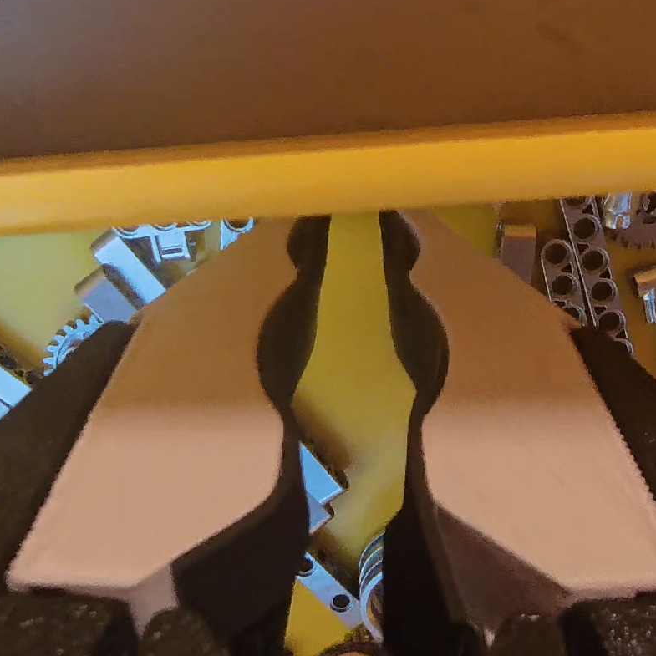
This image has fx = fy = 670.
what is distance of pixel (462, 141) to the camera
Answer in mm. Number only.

50

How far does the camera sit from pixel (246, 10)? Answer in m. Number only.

0.067

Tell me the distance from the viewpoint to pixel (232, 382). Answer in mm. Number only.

89

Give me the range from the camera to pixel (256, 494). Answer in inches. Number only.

2.9

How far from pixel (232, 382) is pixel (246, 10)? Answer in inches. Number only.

1.8

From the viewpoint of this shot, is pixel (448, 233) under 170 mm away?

Yes

